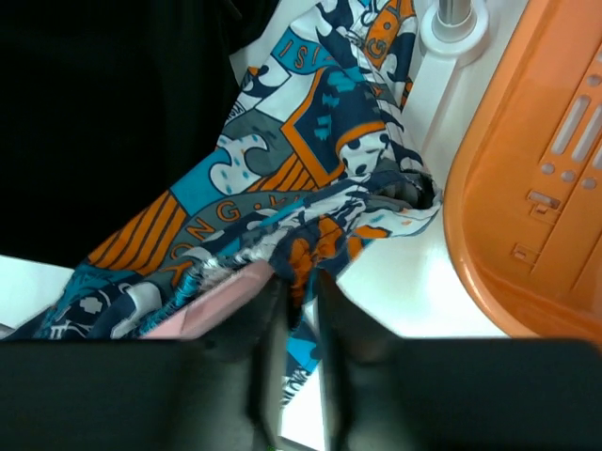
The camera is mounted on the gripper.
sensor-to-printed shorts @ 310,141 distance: 33.7 centimeters
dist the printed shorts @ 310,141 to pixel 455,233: 18.8 centimeters
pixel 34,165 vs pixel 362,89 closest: pixel 34,165
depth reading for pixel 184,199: 31.7 centimeters
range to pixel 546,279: 29.9 centimeters
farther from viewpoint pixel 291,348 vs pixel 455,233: pixel 291,348
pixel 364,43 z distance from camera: 34.6 centimeters
